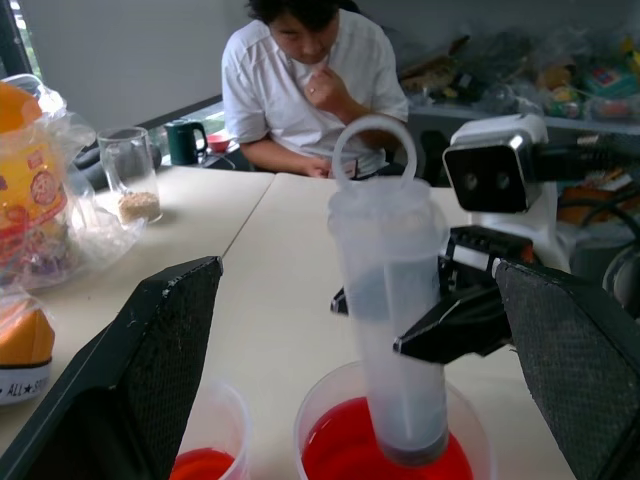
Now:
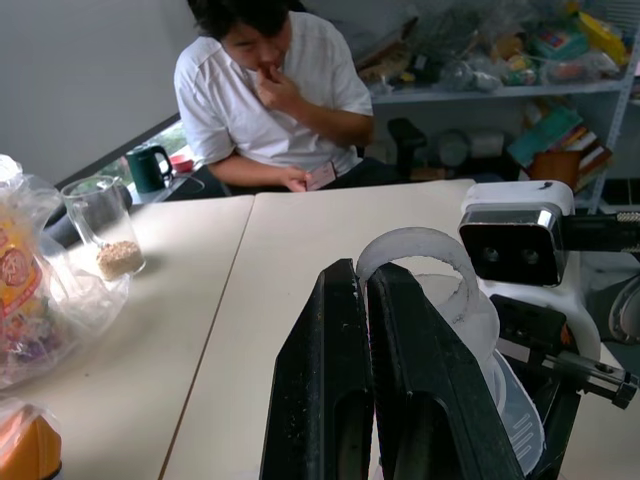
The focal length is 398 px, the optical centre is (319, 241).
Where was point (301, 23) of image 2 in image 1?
[351, 23]
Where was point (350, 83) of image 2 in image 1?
[391, 88]
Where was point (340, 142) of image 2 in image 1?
[371, 143]
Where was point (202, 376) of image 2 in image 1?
hidden
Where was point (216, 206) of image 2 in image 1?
[238, 178]
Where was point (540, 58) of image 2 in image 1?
[586, 93]
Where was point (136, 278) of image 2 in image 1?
[150, 226]
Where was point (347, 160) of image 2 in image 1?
[374, 162]
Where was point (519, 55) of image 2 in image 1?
[565, 87]
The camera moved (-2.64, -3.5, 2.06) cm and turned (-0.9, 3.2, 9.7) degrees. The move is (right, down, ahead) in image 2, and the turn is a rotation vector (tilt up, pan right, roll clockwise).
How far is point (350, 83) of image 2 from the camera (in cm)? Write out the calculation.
Same point in image 1: (391, 88)
Lens distortion: small
Corrected for the turn = (391, 88) rotated by (0.9, -3.2, -9.7) degrees = (342, 74)
Parallax in y = 74 - 83 = -9 px, too small to triangulate
Depth ≈ 100.2 cm
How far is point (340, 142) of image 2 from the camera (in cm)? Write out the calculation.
Same point in image 1: (371, 143)
Lens distortion: small
Corrected for the turn = (371, 143) rotated by (0.9, -3.2, -9.7) degrees = (331, 131)
Parallax in y = 131 - 142 = -11 px
Pixels from centre = 131 - 241 = -110 px
Depth = (focal length * move down - pixels from centre * move ahead) / parallax = (398 * (-3.5) - (-110) * 2.06) / (-11) = (-1393 - (-226.6)) / (-11) = -1166.4 / (-11) = 106.0 cm
